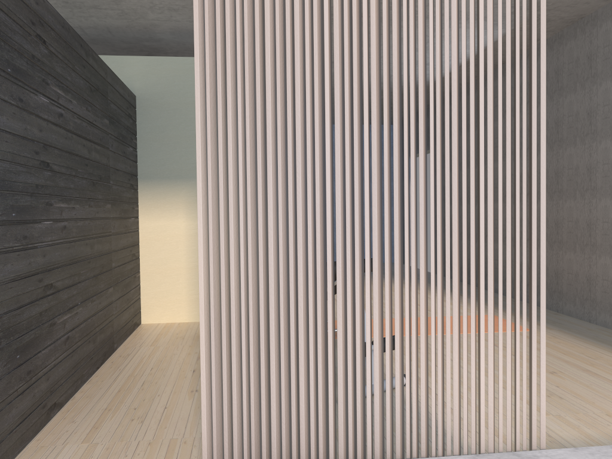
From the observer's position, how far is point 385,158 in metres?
1.64

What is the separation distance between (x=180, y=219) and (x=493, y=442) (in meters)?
3.87

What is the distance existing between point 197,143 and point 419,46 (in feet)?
2.44

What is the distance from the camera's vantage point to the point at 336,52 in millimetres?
1608

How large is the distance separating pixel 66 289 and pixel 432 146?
2231mm

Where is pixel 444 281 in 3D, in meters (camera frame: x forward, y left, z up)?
(7.70, -2.02, -0.76)

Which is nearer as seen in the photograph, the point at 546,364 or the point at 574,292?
the point at 546,364

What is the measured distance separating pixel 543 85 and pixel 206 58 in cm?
106

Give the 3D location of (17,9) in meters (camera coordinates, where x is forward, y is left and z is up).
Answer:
(2.36, 1.29, 0.98)

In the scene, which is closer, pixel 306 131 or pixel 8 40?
pixel 306 131

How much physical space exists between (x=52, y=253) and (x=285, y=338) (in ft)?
5.55

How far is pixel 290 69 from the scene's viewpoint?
1.59 meters

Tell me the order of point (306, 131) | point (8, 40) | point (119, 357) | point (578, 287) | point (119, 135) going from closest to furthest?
point (306, 131) → point (8, 40) → point (119, 357) → point (119, 135) → point (578, 287)

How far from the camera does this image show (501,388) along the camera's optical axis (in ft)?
5.58

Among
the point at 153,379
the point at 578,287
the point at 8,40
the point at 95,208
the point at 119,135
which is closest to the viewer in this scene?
the point at 8,40

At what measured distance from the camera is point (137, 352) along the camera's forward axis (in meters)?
3.96

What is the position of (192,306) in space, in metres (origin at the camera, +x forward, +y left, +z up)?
(5.07, 1.08, -0.73)

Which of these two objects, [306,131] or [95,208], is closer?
[306,131]

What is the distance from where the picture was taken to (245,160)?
5.27ft

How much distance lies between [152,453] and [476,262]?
570 cm

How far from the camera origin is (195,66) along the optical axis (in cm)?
156

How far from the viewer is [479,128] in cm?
167

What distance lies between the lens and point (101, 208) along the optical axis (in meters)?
3.71
